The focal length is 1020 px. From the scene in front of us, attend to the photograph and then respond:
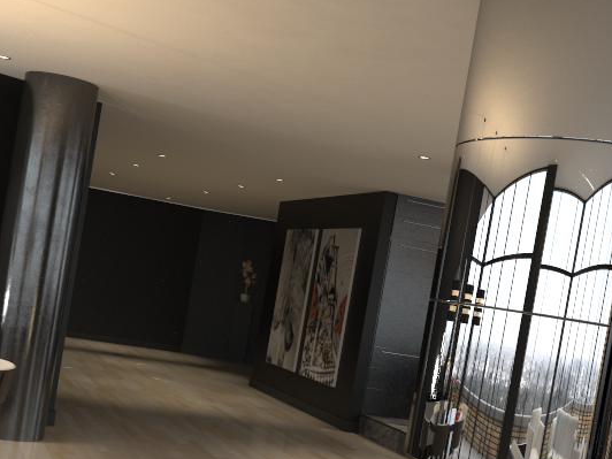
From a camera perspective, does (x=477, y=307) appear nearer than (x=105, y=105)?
Yes

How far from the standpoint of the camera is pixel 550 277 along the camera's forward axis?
339cm

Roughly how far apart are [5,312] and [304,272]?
625 centimetres

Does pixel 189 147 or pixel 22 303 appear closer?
pixel 22 303

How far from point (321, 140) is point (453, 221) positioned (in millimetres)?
4967

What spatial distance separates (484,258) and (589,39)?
797mm

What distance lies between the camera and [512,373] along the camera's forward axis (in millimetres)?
3408

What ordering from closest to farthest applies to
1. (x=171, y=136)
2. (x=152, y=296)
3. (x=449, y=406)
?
(x=449, y=406) < (x=171, y=136) < (x=152, y=296)

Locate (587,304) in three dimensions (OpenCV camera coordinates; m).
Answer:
(0.92, 0.25, 3.34)

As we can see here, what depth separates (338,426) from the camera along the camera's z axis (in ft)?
37.4

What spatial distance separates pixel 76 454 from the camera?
24.0ft

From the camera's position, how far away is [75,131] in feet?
25.1

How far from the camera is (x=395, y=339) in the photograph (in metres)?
11.4

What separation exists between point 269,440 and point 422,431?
6.15 m

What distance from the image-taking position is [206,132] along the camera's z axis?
366 inches

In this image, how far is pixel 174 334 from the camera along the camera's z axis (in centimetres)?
1891

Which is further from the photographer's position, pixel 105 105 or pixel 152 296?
pixel 152 296

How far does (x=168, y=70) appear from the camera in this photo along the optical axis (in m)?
6.80

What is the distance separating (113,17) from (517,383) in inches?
129

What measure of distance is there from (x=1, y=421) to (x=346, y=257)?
5495 millimetres

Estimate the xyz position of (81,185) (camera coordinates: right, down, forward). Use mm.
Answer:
(-1709, -327, 7764)

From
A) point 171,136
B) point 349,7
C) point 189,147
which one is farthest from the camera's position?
point 189,147

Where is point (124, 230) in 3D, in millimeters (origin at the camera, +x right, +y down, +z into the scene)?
(-3314, 31, 18613)
